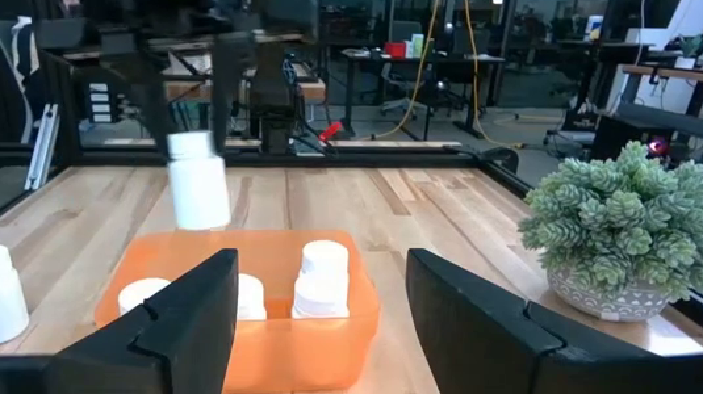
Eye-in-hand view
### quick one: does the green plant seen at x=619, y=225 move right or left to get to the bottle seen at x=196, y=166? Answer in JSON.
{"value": "left"}

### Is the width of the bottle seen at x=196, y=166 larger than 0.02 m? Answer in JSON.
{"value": true}

